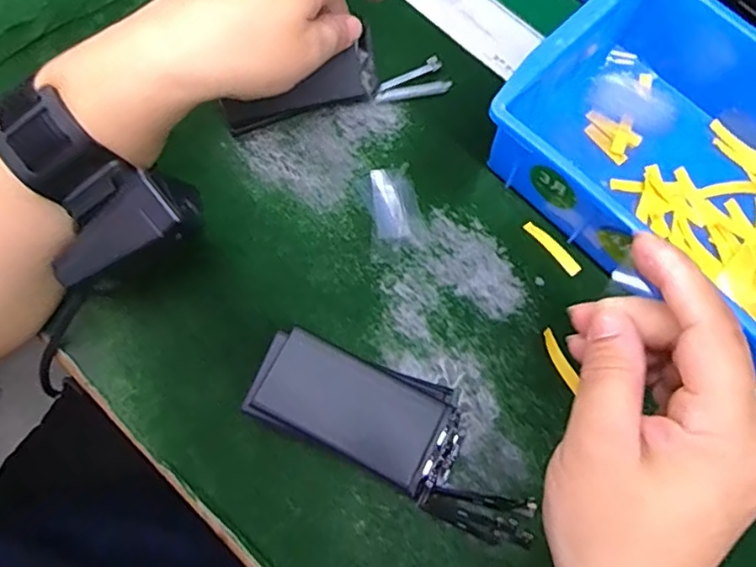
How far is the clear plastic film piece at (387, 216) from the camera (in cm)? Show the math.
Opposite edges: (375, 169), (399, 252)
Real size: about 5.0 cm
Size in the image = sqrt((399 - 375)^2 + (252 - 169)^2) = 86 px
Focal length: about 590 px
Depth = focal length * real size / size in the image = 590 * 5.0 / 86 = 34.3 cm
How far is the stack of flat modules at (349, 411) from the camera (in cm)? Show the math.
Opposite edges: (263, 363), (457, 455)
Real size: about 10.6 cm
Size in the image = sqrt((457 - 263)^2 + (455 - 363)^2) = 215 px
Depth = focal length * real size / size in the image = 590 * 10.6 / 215 = 29.1 cm
